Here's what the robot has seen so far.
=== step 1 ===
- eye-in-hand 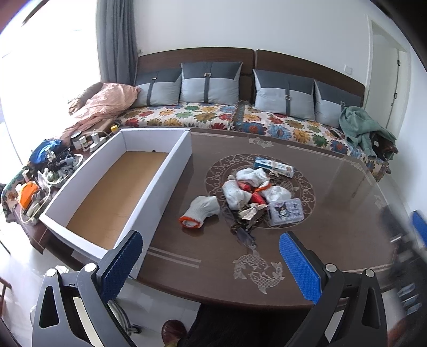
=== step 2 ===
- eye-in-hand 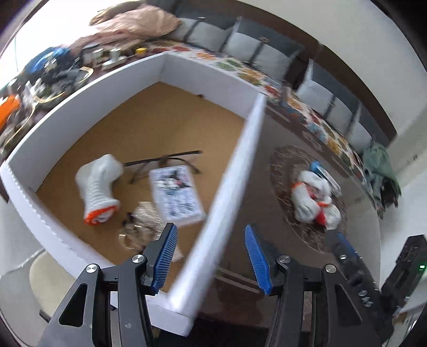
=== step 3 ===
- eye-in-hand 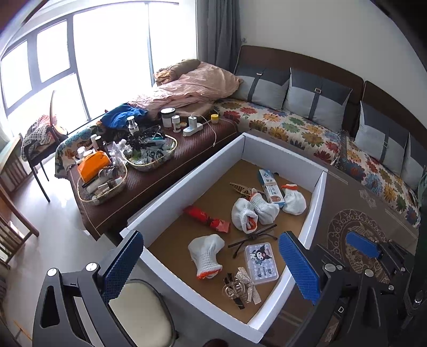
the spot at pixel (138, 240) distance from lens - 99 millimeters
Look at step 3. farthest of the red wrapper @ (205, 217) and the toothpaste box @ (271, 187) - the toothpaste box
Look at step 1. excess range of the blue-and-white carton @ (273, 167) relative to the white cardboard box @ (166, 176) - 112 millimeters
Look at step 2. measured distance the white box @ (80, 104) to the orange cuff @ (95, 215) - 205 millimeters
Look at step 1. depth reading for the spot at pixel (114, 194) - 466 millimeters
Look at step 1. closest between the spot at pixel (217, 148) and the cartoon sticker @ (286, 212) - the cartoon sticker @ (286, 212)
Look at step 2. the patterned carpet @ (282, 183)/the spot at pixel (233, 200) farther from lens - the patterned carpet @ (282, 183)
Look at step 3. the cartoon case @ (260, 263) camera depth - 307 millimeters
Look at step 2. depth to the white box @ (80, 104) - 201 millimeters
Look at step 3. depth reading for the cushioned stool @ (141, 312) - 548 millimeters
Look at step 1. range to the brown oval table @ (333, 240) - 336 millimeters
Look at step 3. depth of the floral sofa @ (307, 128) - 998 millimeters
